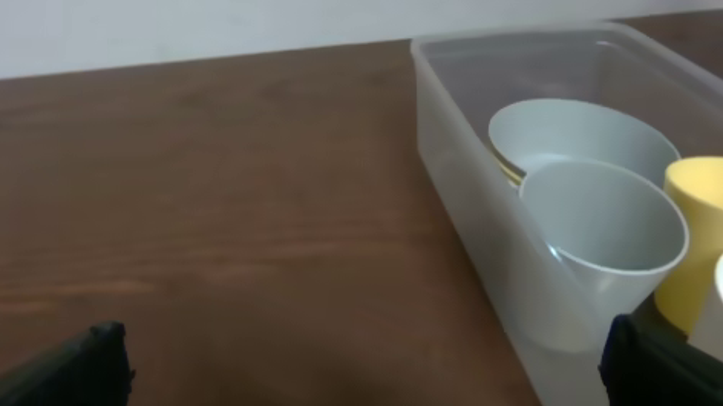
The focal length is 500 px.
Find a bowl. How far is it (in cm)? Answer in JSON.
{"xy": [582, 135], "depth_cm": 37.1}
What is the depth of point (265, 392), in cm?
25.9
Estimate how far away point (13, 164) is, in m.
0.420
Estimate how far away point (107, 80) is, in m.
0.543
